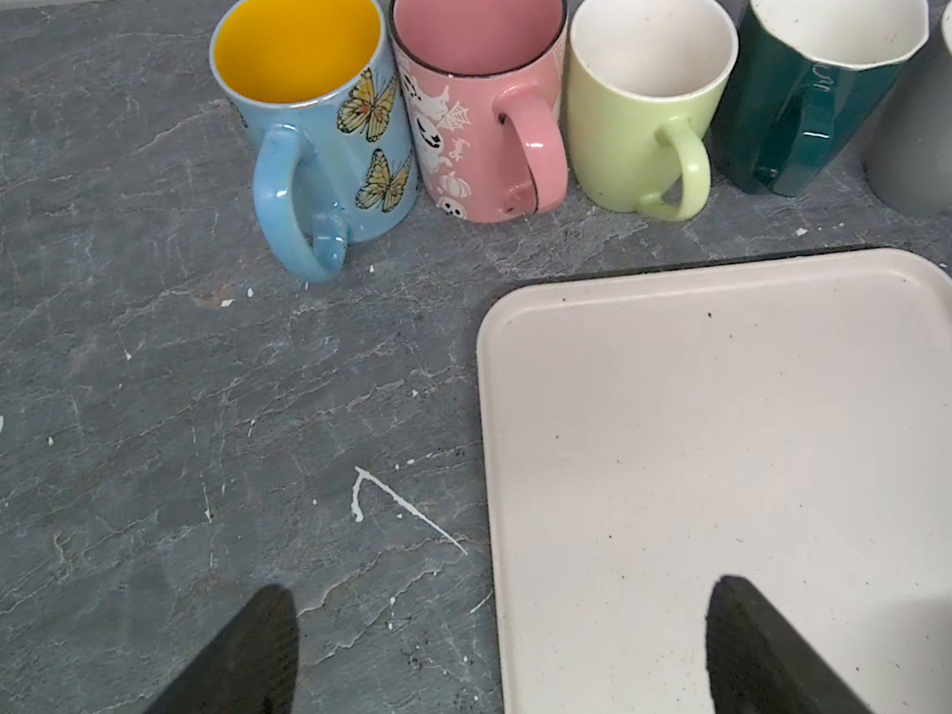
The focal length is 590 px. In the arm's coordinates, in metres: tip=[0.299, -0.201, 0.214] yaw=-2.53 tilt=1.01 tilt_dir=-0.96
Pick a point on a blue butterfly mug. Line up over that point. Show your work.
Blue butterfly mug: pixel (299, 52)
Going straight down, the gripper lands at: (501, 651)
Offset right in the picture ≈ -0.108 m
Offset up in the picture ≈ 0.264 m
Picture right, in the arm's axes = (cos(yaw), sin(yaw)) = (cos(-2.53), sin(-2.53)) = (-0.819, -0.574)
Picture up, in the arm's axes = (-sin(yaw), cos(yaw)) = (0.574, -0.819)
Move = offset right × picture right + offset up × picture up = -0.108 × (-0.819, -0.574) + 0.264 × (0.574, -0.819) = (0.240, -0.154) m
Target = tip + move = (0.299, -0.201) + (0.240, -0.154) = (0.539, -0.355) m
Distance to move = √(0.240² + (-0.154)²) = 0.285 m
Lined up before moving (within 0.02 m)? 0.285 ≥ 0.02, so no
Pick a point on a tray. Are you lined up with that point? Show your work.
Tray: pixel (770, 420)
Going straight down, the gripper lands at: (501, 651)
Offset right in the picture ≈ 0.141 m
Offset up in the picture ≈ 0.098 m
Picture right, in the arm's axes = (cos(yaw), sin(yaw)) = (cos(-2.53), sin(-2.53)) = (-0.819, -0.574)
Picture up, in the arm's axes = (-sin(yaw), cos(yaw)) = (0.574, -0.819)
Move = offset right × picture right + offset up × picture up = 0.141 × (-0.819, -0.574) + 0.098 × (0.574, -0.819) = (-0.059, -0.161) m
Target = tip + move = (0.299, -0.201) + (-0.059, -0.161) = (0.240, -0.362) m
Distance to move = √((-0.059)² + (-0.161)²) = 0.171 m
Lined up (within 0.02 m)? 0.171 ≥ 0.02, so no
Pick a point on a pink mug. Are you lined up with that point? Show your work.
Pink mug: pixel (476, 4)
Going straight down, the gripper lands at: (501, 651)
Offset right in the picture ≈ -0.012 m
Offset up in the picture ≈ 0.281 m
Picture right, in the arm's axes = (cos(yaw), sin(yaw)) = (cos(-2.53), sin(-2.53)) = (-0.819, -0.574)
Picture up, in the arm's axes = (-sin(yaw), cos(yaw)) = (0.574, -0.819)
Move = offset right × picture right + offset up × picture up = -0.012 × (-0.819, -0.574) + 0.281 × (0.574, -0.819) = (0.171, -0.223) m
Target = tip + move = (0.299, -0.201) + (0.171, -0.223) = (0.470, -0.424) m
Distance to move = √(0.171² + (-0.223)²) = 0.281 m
Lined up (within 0.02 m)? 0.281 ≥ 0.02, so no
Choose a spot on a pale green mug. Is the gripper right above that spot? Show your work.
Pale green mug: pixel (652, 34)
Going straight down, the gripper lands at: (501, 651)
Offset right in the picture ≈ 0.086 m
Offset up in the picture ≈ 0.277 m
Picture right, in the arm's axes = (cos(yaw), sin(yaw)) = (cos(-2.53), sin(-2.53)) = (-0.819, -0.574)
Picture up, in the arm's axes = (-sin(yaw), cos(yaw)) = (0.574, -0.819)
Move = offset right × picture right + offset up × picture up = 0.086 × (-0.819, -0.574) + 0.277 × (0.574, -0.819) = (0.089, -0.276) m
Target = tip + move = (0.299, -0.201) + (0.089, -0.276) = (0.388, -0.477) m
Distance to move = √(0.089² + (-0.276)²) = 0.290 m
Lined up (within 0.02 m)? 0.290 ≥ 0.02, so no
